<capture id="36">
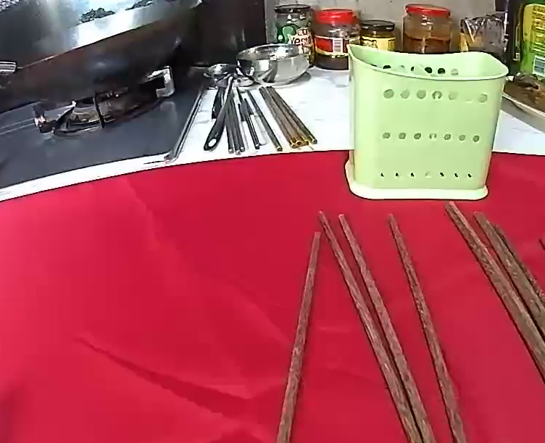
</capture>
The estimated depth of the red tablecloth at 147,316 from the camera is 325 millimetres.
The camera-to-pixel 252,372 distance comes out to 275 millimetres.
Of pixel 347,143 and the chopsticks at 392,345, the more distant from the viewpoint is pixel 347,143.
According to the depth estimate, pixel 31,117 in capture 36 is 800 millimetres from the camera.
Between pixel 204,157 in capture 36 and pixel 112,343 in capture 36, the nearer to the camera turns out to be pixel 112,343 in capture 36.
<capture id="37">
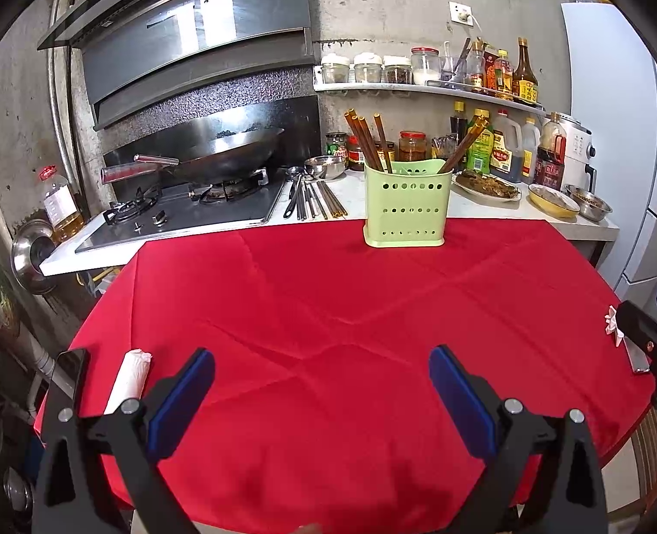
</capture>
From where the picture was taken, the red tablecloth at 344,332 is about 305 millimetres away.
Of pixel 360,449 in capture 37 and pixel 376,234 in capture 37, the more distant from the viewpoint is pixel 376,234 in capture 37.
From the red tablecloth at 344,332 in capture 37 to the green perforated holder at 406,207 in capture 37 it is 223 millimetres.
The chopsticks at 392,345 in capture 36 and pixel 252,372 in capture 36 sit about 94 millimetres from each other.
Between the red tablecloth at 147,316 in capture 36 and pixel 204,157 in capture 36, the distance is 264 millimetres.
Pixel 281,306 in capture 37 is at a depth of 346 millimetres.
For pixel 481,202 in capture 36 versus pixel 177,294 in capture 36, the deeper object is pixel 481,202 in capture 36.
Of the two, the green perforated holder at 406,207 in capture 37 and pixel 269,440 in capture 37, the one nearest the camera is pixel 269,440 in capture 37.
